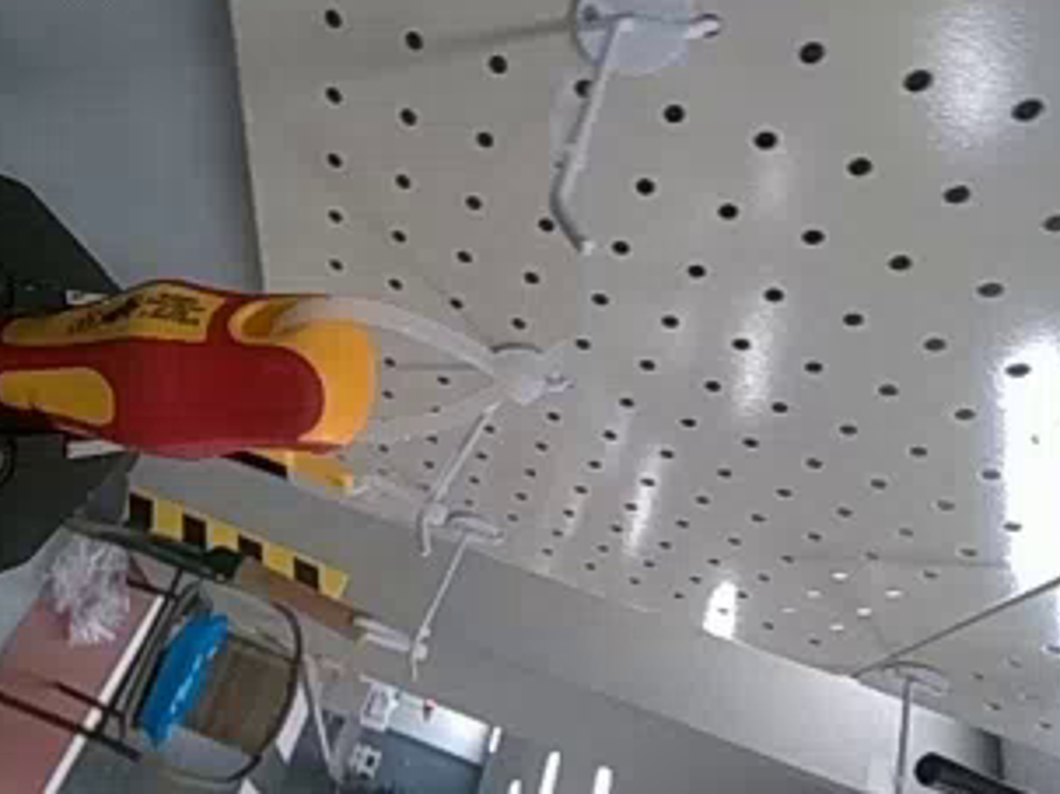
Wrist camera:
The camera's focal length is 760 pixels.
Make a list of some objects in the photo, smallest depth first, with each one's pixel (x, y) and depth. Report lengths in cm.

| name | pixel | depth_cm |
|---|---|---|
| white metal hook | [911, 676] | 46.3 |
| white metal hook | [470, 529] | 50.2 |
| clear plastic bag | [89, 585] | 255.7 |

